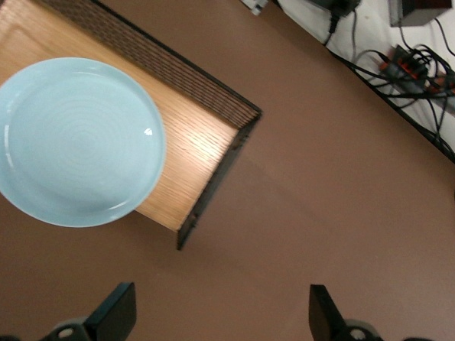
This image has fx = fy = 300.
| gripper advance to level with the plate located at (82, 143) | 18.2 centimeters |
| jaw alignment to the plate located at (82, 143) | 17.1 centimeters to the left / 8.6 centimeters up |
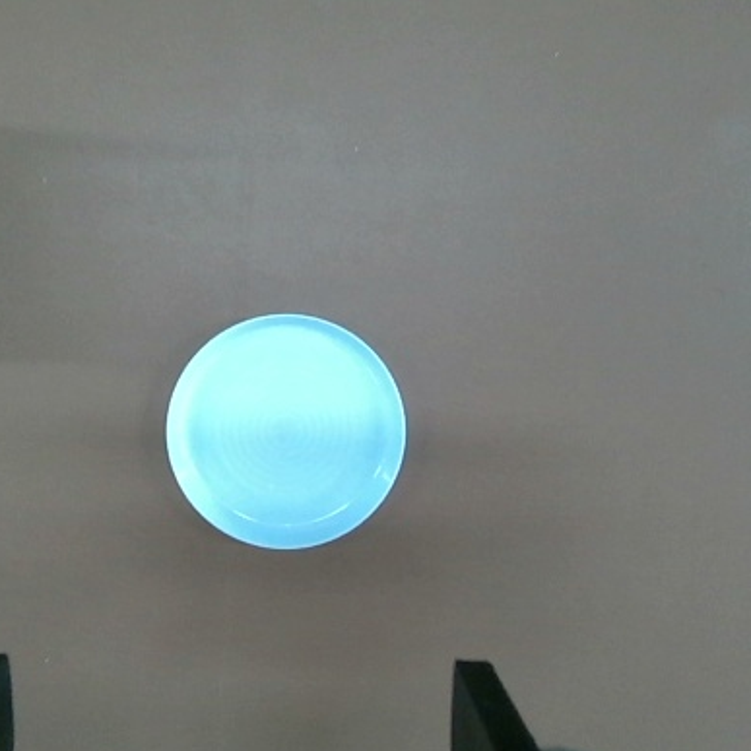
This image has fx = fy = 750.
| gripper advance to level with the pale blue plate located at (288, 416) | 43.7 centimeters |
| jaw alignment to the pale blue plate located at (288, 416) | 1.3 centimeters to the right / 0.0 centimeters up |
